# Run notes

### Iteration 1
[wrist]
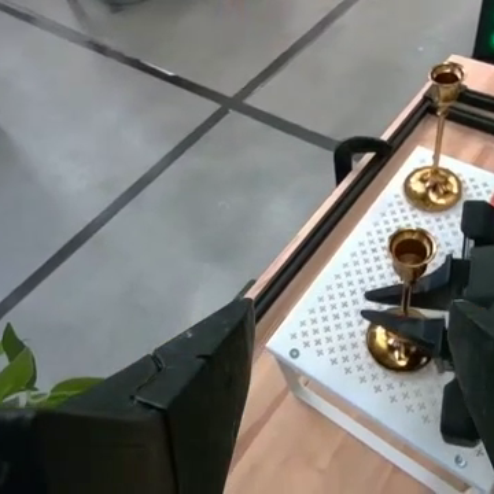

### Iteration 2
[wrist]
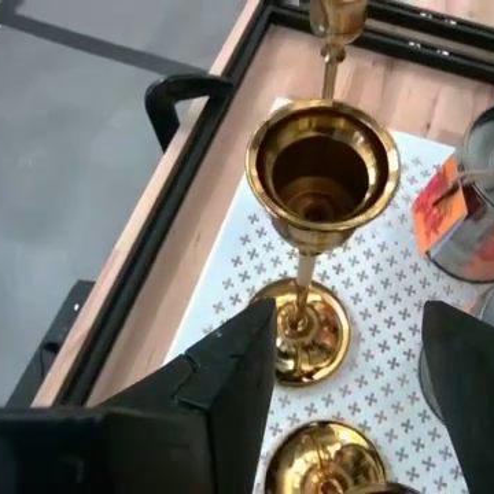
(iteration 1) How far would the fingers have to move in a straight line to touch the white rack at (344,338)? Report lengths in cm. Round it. 33cm.

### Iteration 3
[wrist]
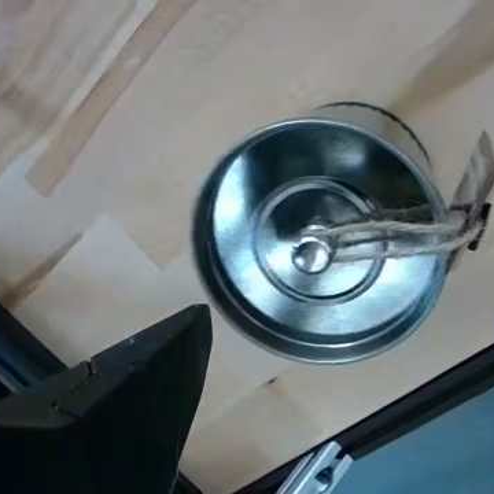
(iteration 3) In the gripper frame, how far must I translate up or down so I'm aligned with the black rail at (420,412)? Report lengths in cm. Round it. Down: 12cm.
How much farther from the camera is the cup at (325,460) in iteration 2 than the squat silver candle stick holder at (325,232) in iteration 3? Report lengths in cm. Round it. 11cm.
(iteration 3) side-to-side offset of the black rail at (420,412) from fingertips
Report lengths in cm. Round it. Right: 5cm.
